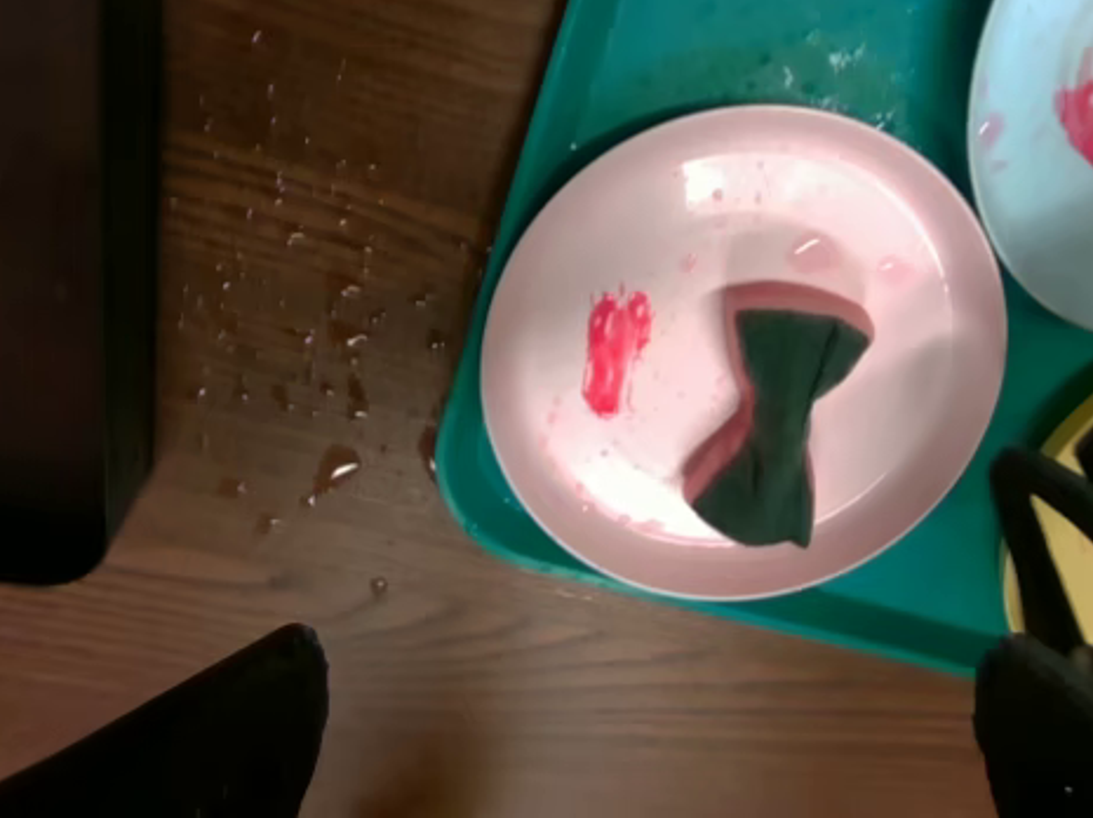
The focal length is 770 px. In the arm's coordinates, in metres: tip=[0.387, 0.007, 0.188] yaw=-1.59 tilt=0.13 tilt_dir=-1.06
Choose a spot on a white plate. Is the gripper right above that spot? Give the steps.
White plate: at (899, 290)
Spot straight below the gripper: (595, 288)
Offset right in the picture ≈ 0.111 m
Offset up in the picture ≈ -0.002 m
Picture right, in the arm's axes = (cos(yaw), sin(yaw)) = (cos(-1.59), sin(-1.59)) = (-0.019, -1.000)
Picture up, in the arm's axes = (-sin(yaw), cos(yaw)) = (1.000, -0.019)
Move = offset right × picture right + offset up × picture up = 0.111 × (-0.019, -1.000) + (-0.002) × (1.000, -0.019) = (-0.004, -0.111) m
Goal = tip + move = (0.387, 0.007) + (-0.004, -0.111) = (0.383, -0.104) m
Distance to move = √((-0.004)² + (-0.111)²) = 0.111 m
Lined up (within 0.02 m)? 0.111 ≥ 0.02, so no
